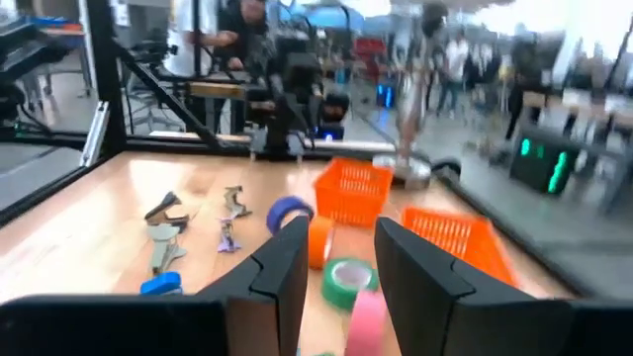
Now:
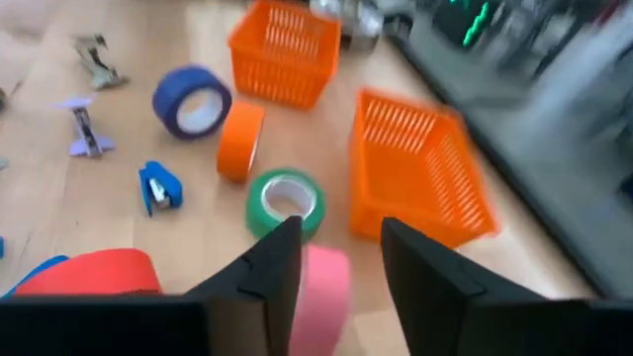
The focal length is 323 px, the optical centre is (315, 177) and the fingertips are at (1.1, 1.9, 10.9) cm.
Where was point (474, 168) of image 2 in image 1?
[508, 263]
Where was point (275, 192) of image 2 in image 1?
[343, 272]
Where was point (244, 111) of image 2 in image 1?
[321, 220]
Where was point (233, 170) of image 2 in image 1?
[314, 260]
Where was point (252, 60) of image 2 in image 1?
[329, 196]
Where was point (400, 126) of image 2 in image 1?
[442, 233]
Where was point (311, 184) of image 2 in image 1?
[368, 266]
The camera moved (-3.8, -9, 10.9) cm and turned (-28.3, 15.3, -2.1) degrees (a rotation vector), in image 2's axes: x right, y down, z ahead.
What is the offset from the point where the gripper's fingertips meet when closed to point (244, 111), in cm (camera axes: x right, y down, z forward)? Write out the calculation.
In image 1: (321, 220)
Lens distortion: small
With the camera's turn undone = (321, 220) rotated by (28.3, -15.3, 2.1) degrees = (230, 51)
Parallax in y = 51 - 111 = -60 px
Pixels from centre = 51 - 177 = -126 px
Depth = (focal length * move down - pixels from centre * move ahead) / parallax = (323 * (-9) - (-126) * 10.9) / (-60) = (-2907 - (-1373.4)) / (-60) = -1533.6 / (-60) = 25.6 cm
Right of the camera = (x - centre x) * depth / focal length = (244 - 315) * 25.6 / 323 = -5.6 cm
Down from the camera = (y - centre y) * depth / focal length = (111 - 177) * 25.6 / 323 = -5.2 cm
Offset = (right, down, depth) - fingertips = (-5.6, -5.2, 25.6) - (1.1, 1.9, 10.9) = (-6.7, -7.1, 14.7) cm
Between the fingers? no
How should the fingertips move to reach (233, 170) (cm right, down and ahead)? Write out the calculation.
In image 1: (314, 260)
Lens distortion: small
With the camera's turn undone = (314, 260) rotated by (28.3, -15.3, 2.1) degrees = (224, 94)
Parallax in y = 94 - 170 = -76 px
Pixels from centre = 94 - 177 = -83 px
Depth = (focal length * move down - pixels from centre * move ahead) / parallax = (323 * (-9) - (-83) * 10.9) / (-76) = (-2907 - (-904.7)) / (-76) = -2002.3 / (-76) = 26.3 cm
Right of the camera = (x - centre x) * depth / focal length = (233 - 315) * 26.3 / 323 = -6.7 cm
Down from the camera = (y - centre y) * depth / focal length = (170 - 177) * 26.3 / 323 = -0.6 cm
Offset = (right, down, depth) - fingertips = (-6.7, -0.6, 26.3) - (1.1, 1.9, 10.9) = (-7.8, -2.5, 15.4) cm
Between the fingers? no
